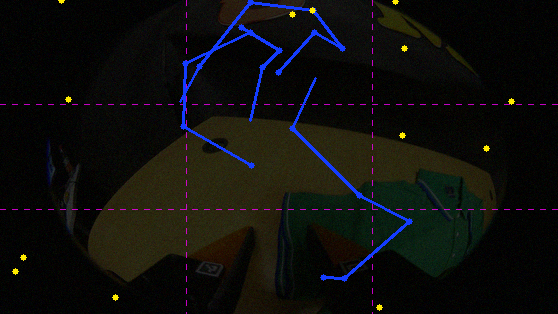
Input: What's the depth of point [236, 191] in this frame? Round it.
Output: around 7 in
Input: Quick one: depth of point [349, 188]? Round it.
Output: around 7 in
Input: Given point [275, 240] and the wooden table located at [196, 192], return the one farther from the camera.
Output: the wooden table located at [196, 192]
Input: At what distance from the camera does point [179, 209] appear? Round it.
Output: around 6 in
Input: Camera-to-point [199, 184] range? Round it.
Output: around 8 in
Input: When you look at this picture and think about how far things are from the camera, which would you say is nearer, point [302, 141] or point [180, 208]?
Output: point [180, 208]
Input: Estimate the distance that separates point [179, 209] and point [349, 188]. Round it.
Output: around 10 in
